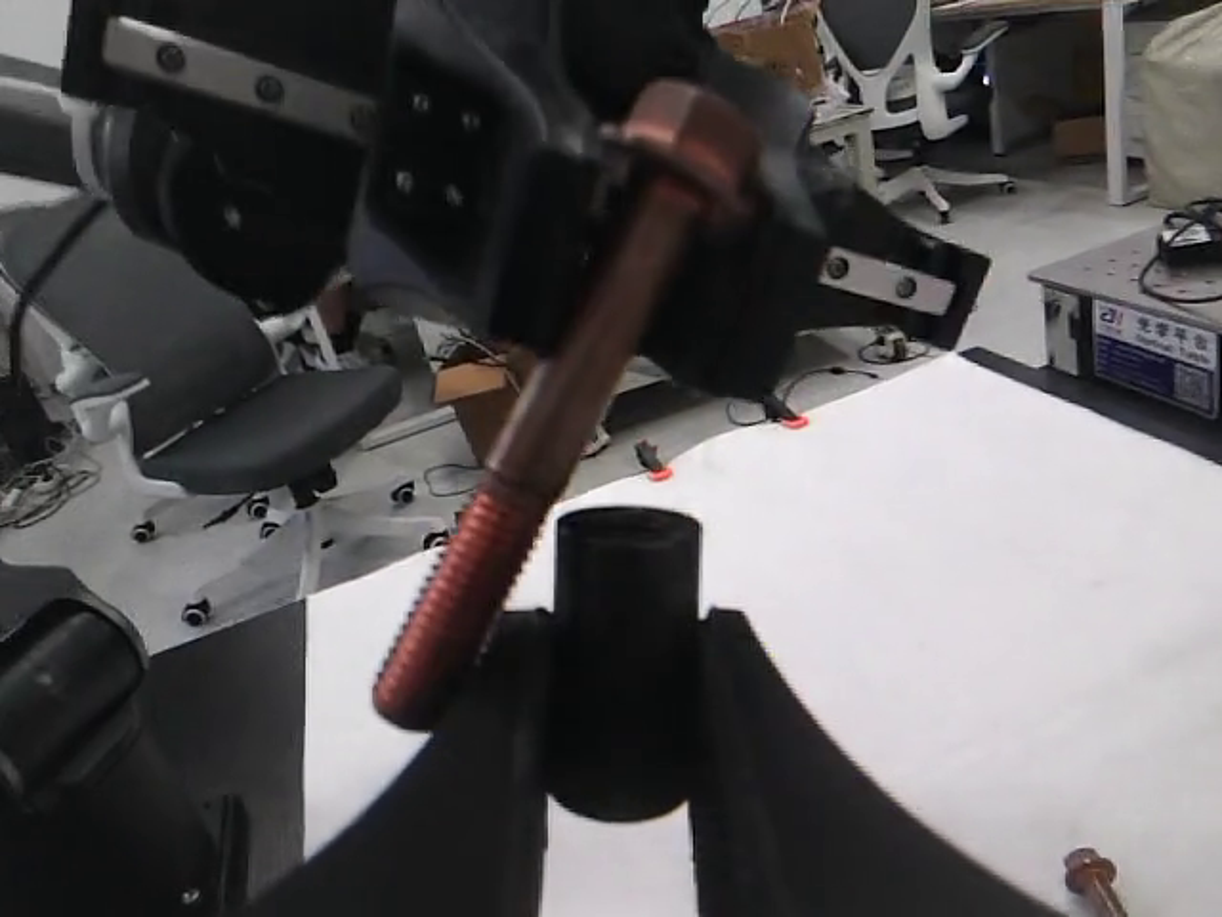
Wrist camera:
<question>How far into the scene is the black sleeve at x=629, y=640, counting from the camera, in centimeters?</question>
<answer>~10.9 cm.</answer>
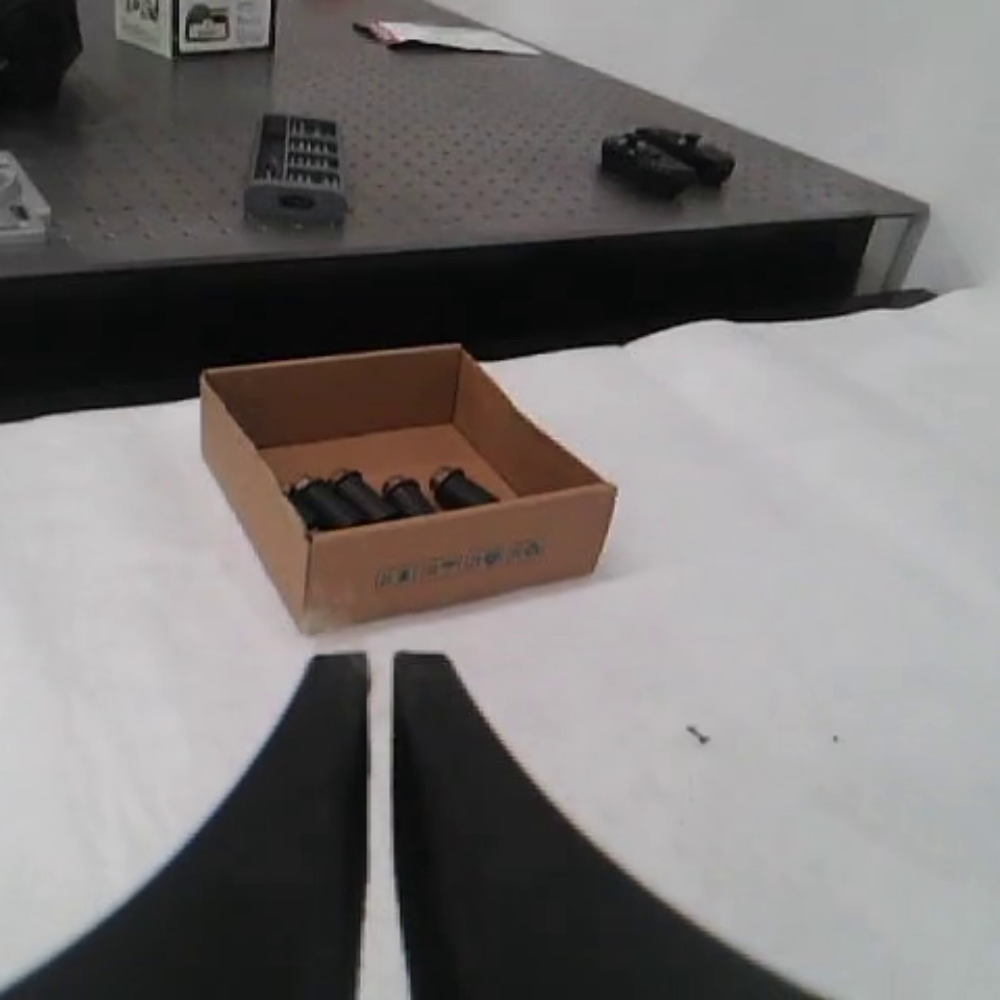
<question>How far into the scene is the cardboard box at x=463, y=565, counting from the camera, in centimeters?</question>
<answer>~44.8 cm.</answer>
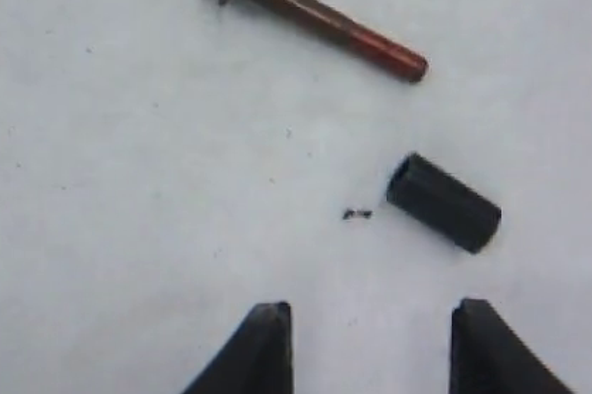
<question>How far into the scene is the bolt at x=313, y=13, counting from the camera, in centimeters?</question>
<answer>~21.2 cm.</answer>
